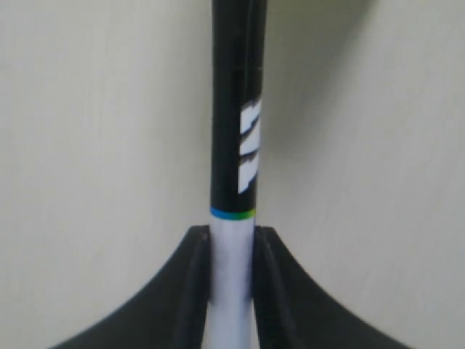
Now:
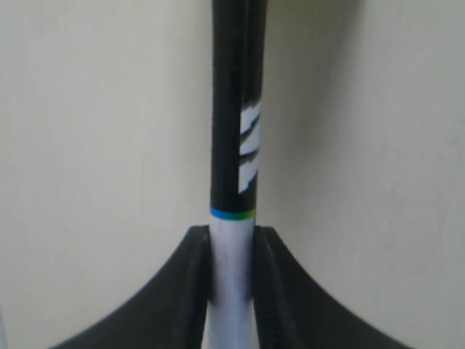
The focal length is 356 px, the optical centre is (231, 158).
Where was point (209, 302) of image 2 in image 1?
moved
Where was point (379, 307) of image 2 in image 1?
[330, 182]
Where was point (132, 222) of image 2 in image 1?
[88, 84]
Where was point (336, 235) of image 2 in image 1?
[306, 111]
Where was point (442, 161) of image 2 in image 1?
[420, 44]
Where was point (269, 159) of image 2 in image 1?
hidden
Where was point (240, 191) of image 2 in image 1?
moved
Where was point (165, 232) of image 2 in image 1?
[125, 98]
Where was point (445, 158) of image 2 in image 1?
[423, 42]
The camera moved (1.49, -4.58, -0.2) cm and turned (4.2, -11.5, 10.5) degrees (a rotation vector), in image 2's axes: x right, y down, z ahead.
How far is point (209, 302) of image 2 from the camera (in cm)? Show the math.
Match in image 1: it moved, so can't triangulate
Depth ≈ 10.9 cm
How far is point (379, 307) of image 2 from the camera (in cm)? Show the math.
Match in image 1: (330, 182)
Lens distortion: small
With the camera's turn undone = (330, 182) rotated by (-4.2, 11.5, -10.5) degrees = (419, 184)
Parallax in y = 184 − 307 = -123 px
Pixels from centre = 184 − 158 = 26 px
Depth = (focal length × move down − pixels from centre × move ahead) ÷ parallax = (356 × (-4.58) − 26 × (-0.2)) ÷ (-123) = (-1630.48 − (-5.2)) ÷ (-123) = -1625.28 ÷ (-123) = 13.2 cm
